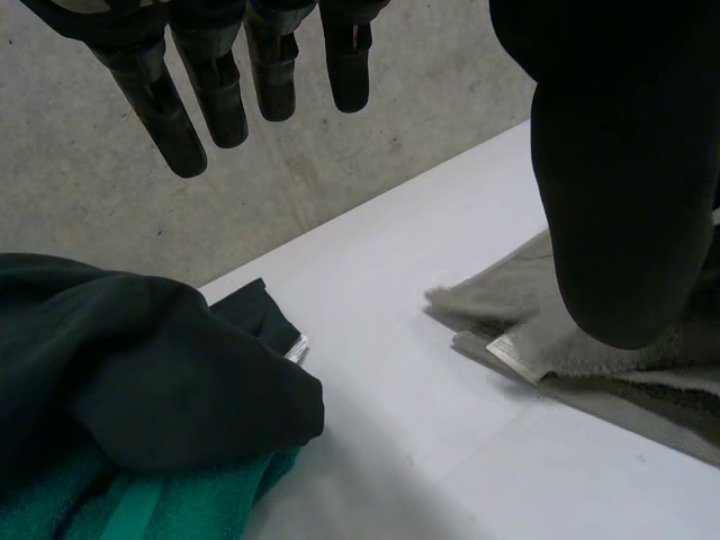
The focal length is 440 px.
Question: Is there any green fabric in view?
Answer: Yes, some green fabric is visible at the lower left.

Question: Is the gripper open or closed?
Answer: It is open.

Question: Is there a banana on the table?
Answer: No, there is no banana on the table.

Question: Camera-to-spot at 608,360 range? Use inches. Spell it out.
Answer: ten inches

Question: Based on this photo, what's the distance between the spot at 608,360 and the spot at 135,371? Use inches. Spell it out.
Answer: ten inches

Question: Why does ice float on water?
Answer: Ice floats because it is less dense than liquid water.

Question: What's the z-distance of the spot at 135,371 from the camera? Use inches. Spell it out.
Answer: nine inches

